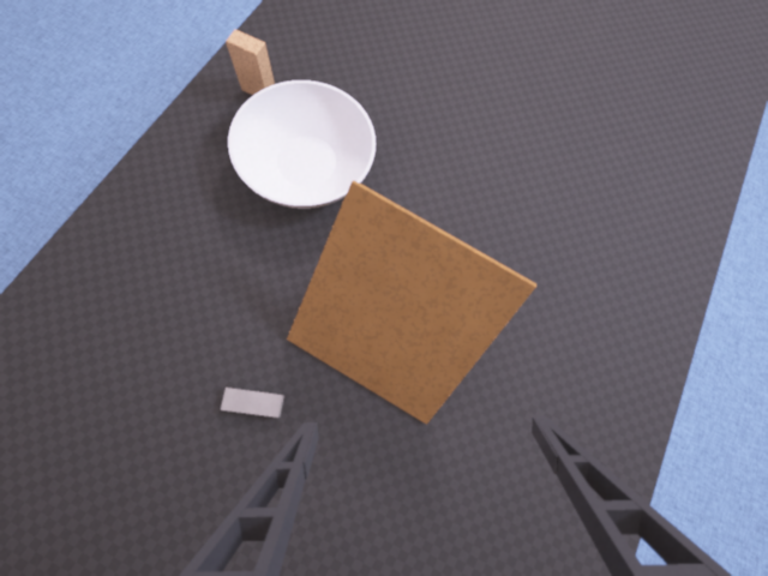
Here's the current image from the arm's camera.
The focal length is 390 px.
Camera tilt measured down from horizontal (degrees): 73 degrees
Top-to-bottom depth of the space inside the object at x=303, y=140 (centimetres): 3.7 cm
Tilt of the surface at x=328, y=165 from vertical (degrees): 90 degrees
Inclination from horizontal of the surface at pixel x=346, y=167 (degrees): 28 degrees
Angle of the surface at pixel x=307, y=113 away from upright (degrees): 56 degrees
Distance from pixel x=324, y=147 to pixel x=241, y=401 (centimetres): 28.4 cm
